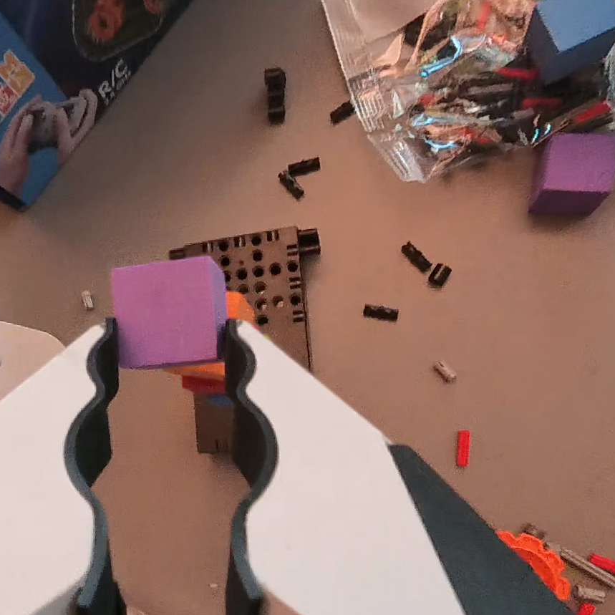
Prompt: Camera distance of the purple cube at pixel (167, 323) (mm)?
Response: 135 millimeters

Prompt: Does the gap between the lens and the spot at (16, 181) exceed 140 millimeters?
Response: yes

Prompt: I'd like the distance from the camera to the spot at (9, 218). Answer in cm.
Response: 33.1 centimeters

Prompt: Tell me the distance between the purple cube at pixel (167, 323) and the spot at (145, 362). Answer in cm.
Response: 1.1 centimeters

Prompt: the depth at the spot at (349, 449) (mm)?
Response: 94 millimeters

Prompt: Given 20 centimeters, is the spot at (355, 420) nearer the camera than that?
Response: yes

